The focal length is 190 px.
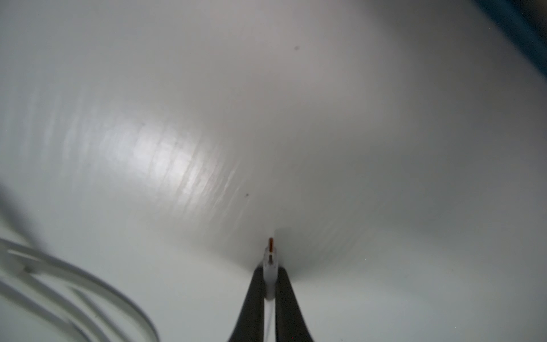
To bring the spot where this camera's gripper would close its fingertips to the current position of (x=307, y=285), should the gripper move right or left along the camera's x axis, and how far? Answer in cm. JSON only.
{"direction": "right", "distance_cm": 1.9}

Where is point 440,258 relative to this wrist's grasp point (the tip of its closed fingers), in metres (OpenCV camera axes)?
(0.086, -0.008, 0.001)

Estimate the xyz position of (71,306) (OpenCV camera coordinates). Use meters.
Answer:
(-0.102, 0.066, 0.099)

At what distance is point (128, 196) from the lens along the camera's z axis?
0.252ft

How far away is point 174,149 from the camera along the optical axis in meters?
0.070

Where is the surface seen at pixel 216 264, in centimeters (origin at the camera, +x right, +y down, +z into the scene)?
(-2.6, 4.4, 9.3)

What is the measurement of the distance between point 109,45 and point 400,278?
15.2 centimetres

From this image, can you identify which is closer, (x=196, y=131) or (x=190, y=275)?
(x=196, y=131)

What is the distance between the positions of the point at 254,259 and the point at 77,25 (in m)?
0.100

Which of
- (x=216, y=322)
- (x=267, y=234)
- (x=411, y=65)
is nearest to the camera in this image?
(x=411, y=65)

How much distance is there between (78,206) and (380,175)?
0.403 feet

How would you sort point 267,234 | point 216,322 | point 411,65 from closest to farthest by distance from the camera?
point 411,65 < point 267,234 < point 216,322

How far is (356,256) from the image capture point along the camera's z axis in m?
0.094

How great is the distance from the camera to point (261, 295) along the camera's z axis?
0.075 metres

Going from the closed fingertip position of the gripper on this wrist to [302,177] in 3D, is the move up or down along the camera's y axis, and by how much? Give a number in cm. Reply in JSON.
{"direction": "up", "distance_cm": 4.7}

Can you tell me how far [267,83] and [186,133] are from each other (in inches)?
1.28

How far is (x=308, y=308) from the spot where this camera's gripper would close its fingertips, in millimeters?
33

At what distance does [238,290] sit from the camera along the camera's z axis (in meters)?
0.101

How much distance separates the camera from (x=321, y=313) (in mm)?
109

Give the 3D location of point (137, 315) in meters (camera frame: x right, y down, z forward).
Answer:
(-0.072, 0.075, 0.104)

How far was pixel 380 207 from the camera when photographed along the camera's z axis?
8.4cm

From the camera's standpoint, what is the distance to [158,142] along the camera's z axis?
6.9 cm

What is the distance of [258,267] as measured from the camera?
0.307ft

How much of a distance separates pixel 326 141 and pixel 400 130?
0.091 feet

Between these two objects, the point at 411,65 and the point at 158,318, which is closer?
the point at 411,65

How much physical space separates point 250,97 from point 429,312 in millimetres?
150
